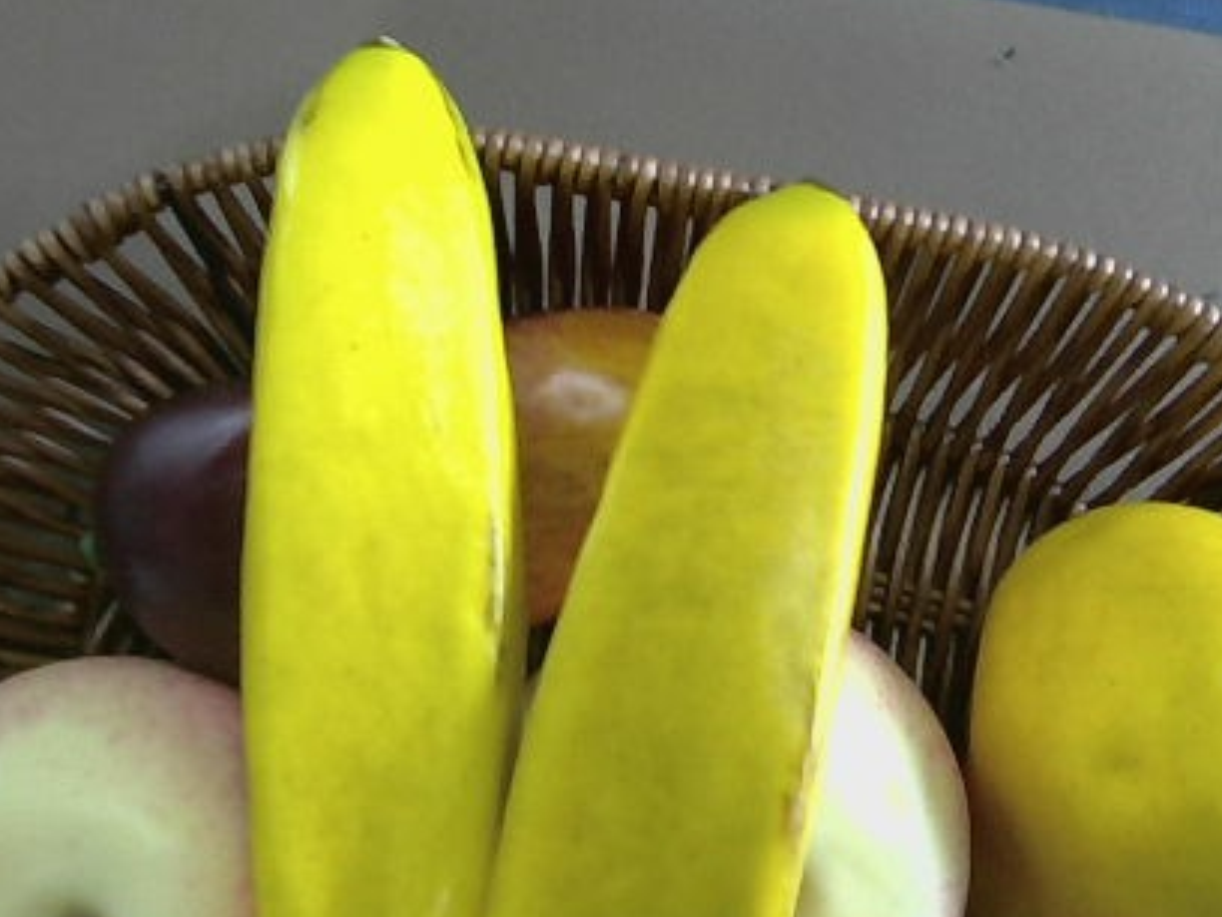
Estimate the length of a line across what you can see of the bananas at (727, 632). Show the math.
Real size ≈ 3.7 cm
Opposite edges: (563, 600), (842, 656)
Apparent size = √((842 - 563)² + (656 - 600)²) = 285 px
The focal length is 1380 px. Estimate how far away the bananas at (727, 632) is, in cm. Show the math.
Distance from the camera = focal length · real size / apparent size = 1380 · 3.7 / 285 = 17.9 cm
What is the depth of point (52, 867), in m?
0.202
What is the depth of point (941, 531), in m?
0.272
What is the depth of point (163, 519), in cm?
23.0
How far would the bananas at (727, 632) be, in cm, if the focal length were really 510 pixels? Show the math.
Distance from the camera = focal length · real size / apparent size = 510 · 3.7 / 285 = 6.6 cm
